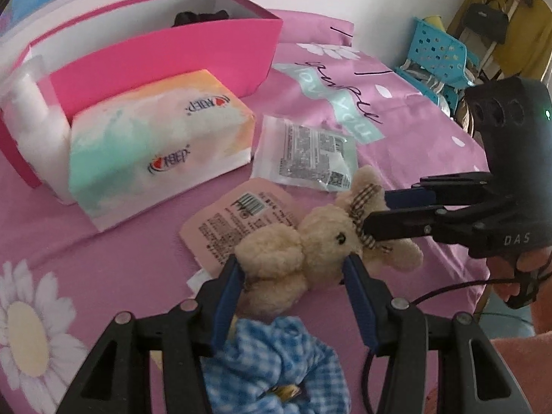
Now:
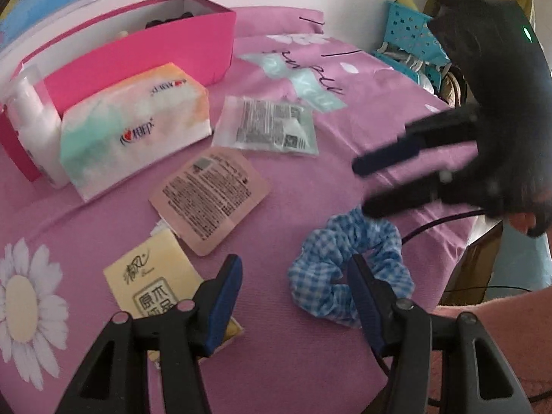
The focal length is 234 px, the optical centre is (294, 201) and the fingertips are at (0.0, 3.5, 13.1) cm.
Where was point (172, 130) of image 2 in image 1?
[209, 157]
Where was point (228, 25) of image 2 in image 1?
[273, 34]
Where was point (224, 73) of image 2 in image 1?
[259, 85]
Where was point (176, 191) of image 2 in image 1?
[216, 234]
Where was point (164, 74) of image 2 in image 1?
[200, 86]
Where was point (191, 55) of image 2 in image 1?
[227, 63]
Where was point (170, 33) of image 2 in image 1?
[205, 35]
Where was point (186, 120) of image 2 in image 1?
[227, 147]
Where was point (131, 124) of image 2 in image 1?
[162, 150]
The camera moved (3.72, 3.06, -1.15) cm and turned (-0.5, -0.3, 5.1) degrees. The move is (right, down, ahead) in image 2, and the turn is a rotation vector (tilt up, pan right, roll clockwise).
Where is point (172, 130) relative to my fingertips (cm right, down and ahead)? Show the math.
In image 1: (209, 157)
Lens distortion: too large to triangulate
Depth by eye ≈ 15.7 cm
Right of the camera ≈ -9.4 cm
Down from the camera ≈ -5.6 cm
Offset = (right, down, depth) - fingertips = (-9.4, -5.6, 15.7) - (0.0, 3.5, 13.1) = (-9.4, -9.1, 2.6) cm
If I closed now, would that point be between the fingertips? no
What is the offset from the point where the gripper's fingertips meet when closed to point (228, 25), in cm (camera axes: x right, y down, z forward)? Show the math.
In image 1: (273, 34)
Lens distortion: too large to triangulate
Depth by eye ≈ 19.3 cm
Right of the camera ≈ -7.1 cm
Down from the camera ≈ -19.2 cm
Offset = (right, down, depth) - fingertips = (-7.1, -19.2, 19.3) - (0.0, 3.5, 13.1) = (-7.1, -22.7, 6.2) cm
If I closed now, would that point be between the fingertips? no
